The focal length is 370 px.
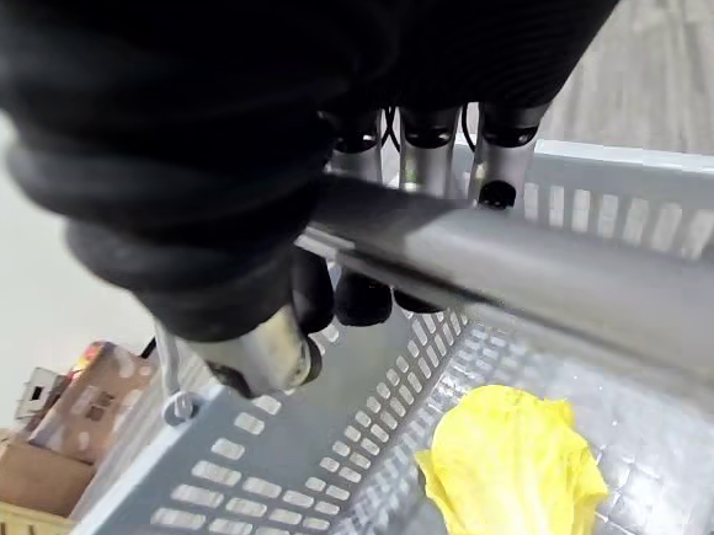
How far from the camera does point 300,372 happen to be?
0.096 metres

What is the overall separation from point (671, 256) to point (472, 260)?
0.104 ft

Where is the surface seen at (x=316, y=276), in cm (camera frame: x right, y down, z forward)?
(-1.4, 0.3, 12.6)

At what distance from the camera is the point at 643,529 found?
0.228 m

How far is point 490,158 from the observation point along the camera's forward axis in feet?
0.382

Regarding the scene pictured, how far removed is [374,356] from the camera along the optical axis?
0.280 meters

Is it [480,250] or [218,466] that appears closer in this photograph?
[480,250]

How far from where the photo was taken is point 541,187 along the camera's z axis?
235 millimetres

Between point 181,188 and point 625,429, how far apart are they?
332 mm

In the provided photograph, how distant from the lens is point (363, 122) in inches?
4.11

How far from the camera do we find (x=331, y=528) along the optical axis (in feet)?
0.967

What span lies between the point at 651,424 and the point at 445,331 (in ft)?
0.526

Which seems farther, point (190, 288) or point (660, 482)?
point (660, 482)

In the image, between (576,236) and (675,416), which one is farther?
(675,416)

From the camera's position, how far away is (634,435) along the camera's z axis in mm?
259

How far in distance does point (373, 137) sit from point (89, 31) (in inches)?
3.25

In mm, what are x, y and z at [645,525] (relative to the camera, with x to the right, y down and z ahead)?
(186, 167, 229)

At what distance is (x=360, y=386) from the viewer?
277 mm

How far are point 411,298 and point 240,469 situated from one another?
6.78 inches

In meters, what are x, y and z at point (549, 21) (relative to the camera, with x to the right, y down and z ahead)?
(0.033, -0.042, 0.065)

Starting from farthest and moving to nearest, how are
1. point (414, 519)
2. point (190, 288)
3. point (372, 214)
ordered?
point (414, 519) → point (372, 214) → point (190, 288)

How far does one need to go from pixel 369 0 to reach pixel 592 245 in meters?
0.052

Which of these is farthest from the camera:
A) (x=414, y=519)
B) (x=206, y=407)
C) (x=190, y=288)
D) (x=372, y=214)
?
(x=414, y=519)
